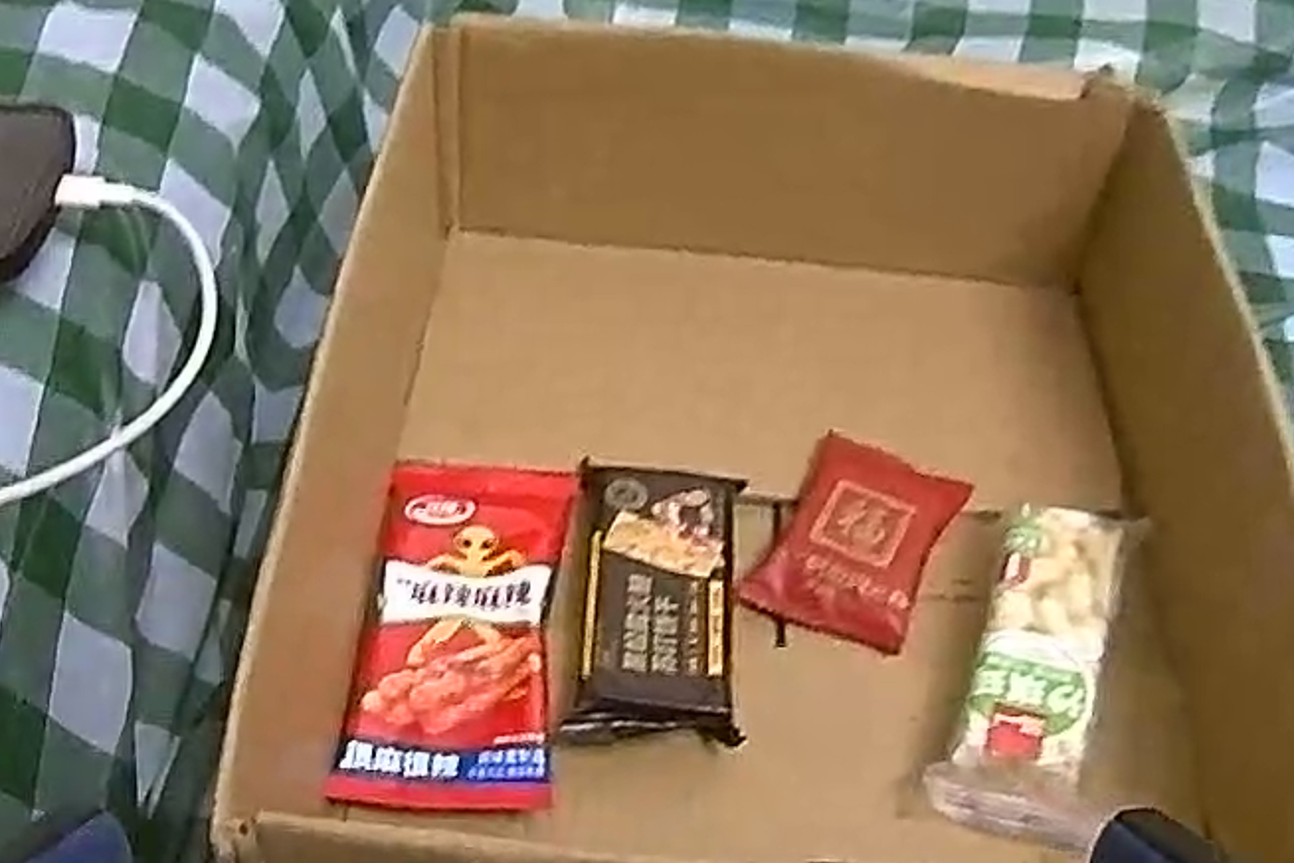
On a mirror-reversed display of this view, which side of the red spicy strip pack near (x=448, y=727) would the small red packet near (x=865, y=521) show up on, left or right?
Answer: Left
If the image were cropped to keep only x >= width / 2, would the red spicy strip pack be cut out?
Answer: Yes
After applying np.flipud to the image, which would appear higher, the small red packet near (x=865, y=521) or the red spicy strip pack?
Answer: The red spicy strip pack
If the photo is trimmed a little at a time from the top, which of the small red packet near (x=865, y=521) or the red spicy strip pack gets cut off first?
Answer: The small red packet
